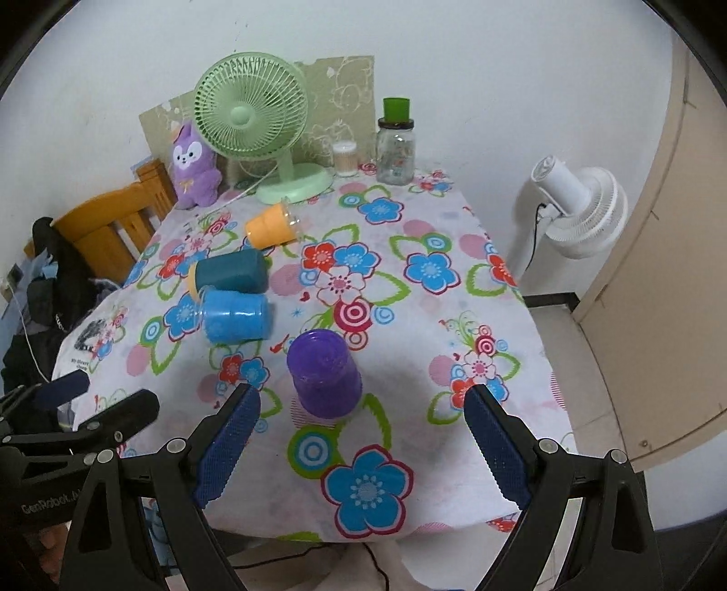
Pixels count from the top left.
How far does the white floor fan at pixel x=576, y=205 lie from the point of view of this shot? [cm]
=> 51.3cm
Which has the lower depth value, the surface at x=490, y=207 or the orange cup at pixel x=271, y=225?
=> the orange cup at pixel x=271, y=225
So how much further back is the blue cup at pixel x=234, y=316 than the purple cup at pixel x=325, y=373, then? [cm]
=> 7.4cm
How far off is the surface at x=231, y=178 from whoever took this picture? [cm]
=> 62.8cm
How far does the teal cup at pixel x=230, y=273 lie from the point of view of this shot? [cm]
=> 34.4cm
